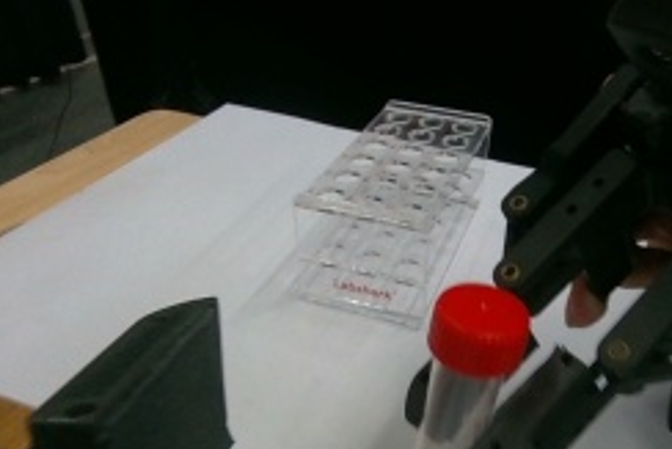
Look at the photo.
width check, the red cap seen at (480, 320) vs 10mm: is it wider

Yes.

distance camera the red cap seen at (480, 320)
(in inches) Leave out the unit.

4.9

